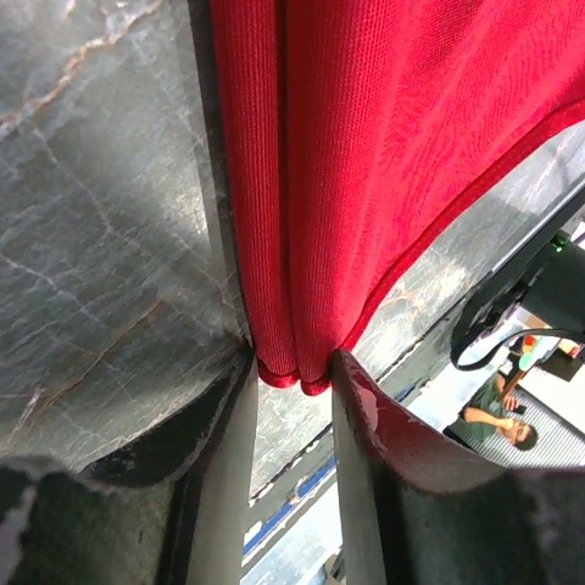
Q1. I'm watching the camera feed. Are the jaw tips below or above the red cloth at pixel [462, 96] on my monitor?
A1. below

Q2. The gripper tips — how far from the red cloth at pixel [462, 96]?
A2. 85 mm

